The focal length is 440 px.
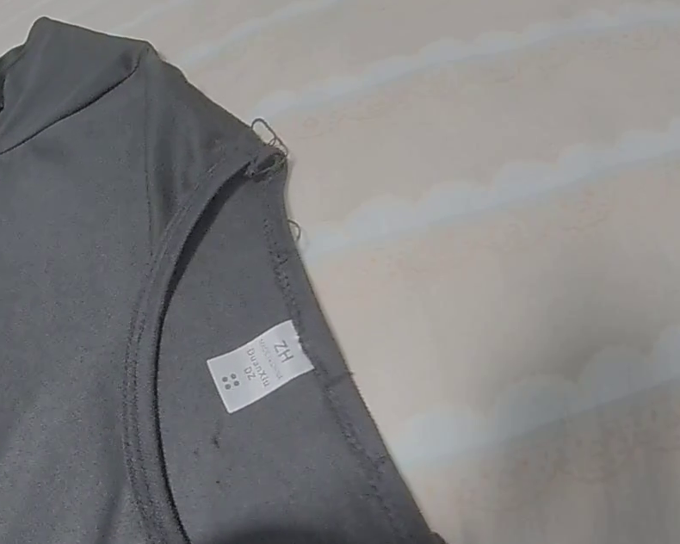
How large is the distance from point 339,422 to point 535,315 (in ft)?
0.23

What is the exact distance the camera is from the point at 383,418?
135 millimetres

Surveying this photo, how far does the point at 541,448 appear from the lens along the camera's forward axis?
0.13 m

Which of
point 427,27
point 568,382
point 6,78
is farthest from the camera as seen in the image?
point 6,78

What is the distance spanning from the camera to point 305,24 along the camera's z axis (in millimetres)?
236

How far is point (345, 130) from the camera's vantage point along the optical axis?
0.633 feet

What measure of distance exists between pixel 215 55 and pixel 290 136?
0.278ft

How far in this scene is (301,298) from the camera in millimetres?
153

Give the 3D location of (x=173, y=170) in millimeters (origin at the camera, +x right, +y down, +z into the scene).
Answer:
(-68, -45, 181)

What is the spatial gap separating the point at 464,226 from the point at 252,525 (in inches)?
4.79

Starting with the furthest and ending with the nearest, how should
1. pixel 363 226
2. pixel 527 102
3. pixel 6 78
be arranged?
pixel 6 78 → pixel 527 102 → pixel 363 226

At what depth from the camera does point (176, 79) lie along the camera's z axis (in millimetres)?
204

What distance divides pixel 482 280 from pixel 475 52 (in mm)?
119

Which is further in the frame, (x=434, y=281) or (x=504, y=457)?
(x=434, y=281)

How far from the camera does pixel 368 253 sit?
0.535 feet

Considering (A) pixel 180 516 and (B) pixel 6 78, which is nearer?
(A) pixel 180 516

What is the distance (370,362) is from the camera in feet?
0.47

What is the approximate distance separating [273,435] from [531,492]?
0.08 metres

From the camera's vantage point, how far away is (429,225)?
167 mm

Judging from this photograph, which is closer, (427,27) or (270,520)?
(270,520)

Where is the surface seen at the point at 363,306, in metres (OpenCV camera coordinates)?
(0.008, 0.011, 0.153)

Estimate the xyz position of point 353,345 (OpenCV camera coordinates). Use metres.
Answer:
(0.005, 0.023, 0.147)

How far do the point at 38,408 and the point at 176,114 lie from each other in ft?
0.47
